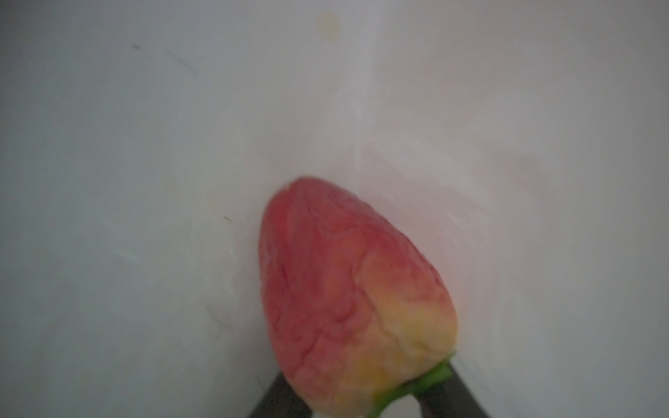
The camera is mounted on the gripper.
Distance from the spot at (190,169) to the spot at (153,90), in m? No need to be exact. Digits only.
0.03
Give me the depth of the spot at (190,169). Use m. No need to be exact. Digits only.
0.09
What's the distance between the spot at (222,127) and the spot at (143,360), in m? No need to be exact. Digits only.
0.08
More than 0.14 m between the camera and the spot at (143,360)? True or false?
False
Give an estimate of the distance between the spot at (255,394) and the spot at (75,117). Use m. No need to be exact. Digits only.
0.11
Would the spot at (222,127) be more than 0.05 m from the camera in this shot? True or false?
True
From this vantage point, how far off is the spot at (189,99), in m? No need to be exact. Digits only.
0.10
